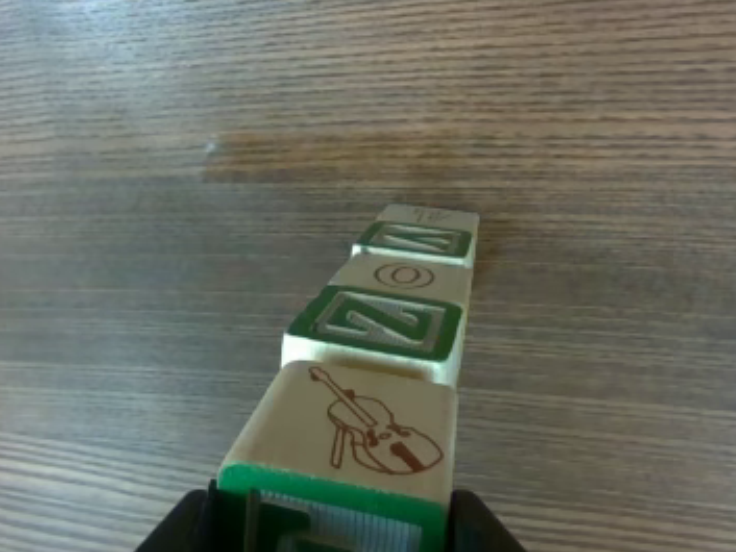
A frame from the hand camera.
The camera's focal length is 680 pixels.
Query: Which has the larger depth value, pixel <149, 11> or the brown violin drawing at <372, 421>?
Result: pixel <149, 11>
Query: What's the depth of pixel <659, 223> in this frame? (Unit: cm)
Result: 21.7 cm
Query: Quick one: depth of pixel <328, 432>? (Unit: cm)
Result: 9.5 cm
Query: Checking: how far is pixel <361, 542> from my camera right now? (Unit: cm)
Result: 8.5 cm
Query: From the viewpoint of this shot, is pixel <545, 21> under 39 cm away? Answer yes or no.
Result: yes
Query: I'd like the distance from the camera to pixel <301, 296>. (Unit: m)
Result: 0.253 m
